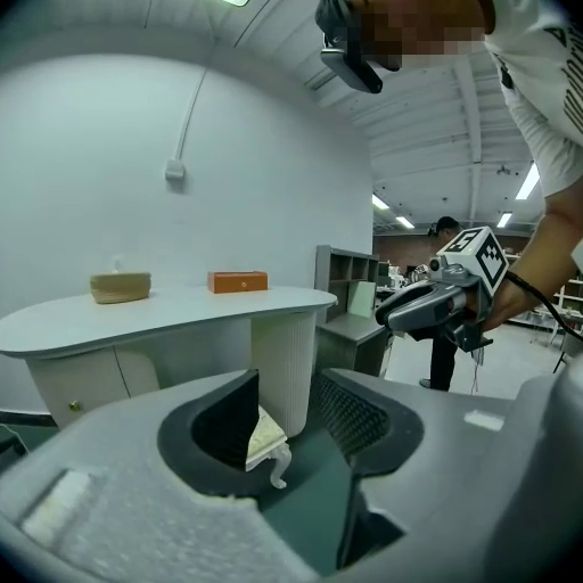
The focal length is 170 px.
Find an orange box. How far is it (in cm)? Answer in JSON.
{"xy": [222, 282], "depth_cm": 66.9}
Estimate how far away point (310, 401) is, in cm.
105.9
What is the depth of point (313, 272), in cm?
134.0
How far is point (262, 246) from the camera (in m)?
1.035
